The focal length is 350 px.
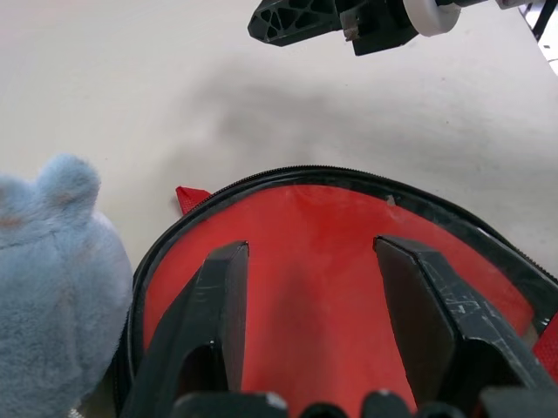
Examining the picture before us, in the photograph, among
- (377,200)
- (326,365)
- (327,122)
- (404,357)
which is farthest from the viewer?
(327,122)

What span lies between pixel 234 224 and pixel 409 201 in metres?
0.099

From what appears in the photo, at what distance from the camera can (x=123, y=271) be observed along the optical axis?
117 mm

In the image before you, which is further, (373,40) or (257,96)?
(257,96)

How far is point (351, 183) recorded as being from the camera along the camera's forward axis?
0.199m

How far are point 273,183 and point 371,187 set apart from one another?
5.7 cm

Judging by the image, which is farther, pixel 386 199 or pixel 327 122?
pixel 327 122

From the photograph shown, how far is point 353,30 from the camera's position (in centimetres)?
15.8

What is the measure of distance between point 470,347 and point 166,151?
230 mm

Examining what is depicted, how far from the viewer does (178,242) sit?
0.608 feet

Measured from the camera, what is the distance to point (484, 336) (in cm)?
6.0

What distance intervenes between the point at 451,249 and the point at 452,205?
2.9 cm

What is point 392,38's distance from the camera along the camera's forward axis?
0.158 m

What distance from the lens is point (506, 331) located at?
6.2 cm

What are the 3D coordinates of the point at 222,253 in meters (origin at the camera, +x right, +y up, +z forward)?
(-0.015, -0.011, 0.090)

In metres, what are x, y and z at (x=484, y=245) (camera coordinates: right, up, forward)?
(0.104, -0.017, 0.174)

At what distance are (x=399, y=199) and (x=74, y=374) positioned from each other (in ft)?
0.557

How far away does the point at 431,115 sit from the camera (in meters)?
0.262

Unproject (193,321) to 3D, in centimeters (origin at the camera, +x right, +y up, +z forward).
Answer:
(-1.6, -2.0, 6.3)

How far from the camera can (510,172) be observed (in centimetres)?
22.6

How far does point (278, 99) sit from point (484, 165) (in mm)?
161

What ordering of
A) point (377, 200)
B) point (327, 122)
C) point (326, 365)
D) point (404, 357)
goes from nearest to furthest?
point (404, 357), point (326, 365), point (377, 200), point (327, 122)

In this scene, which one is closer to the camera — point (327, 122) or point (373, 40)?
point (373, 40)
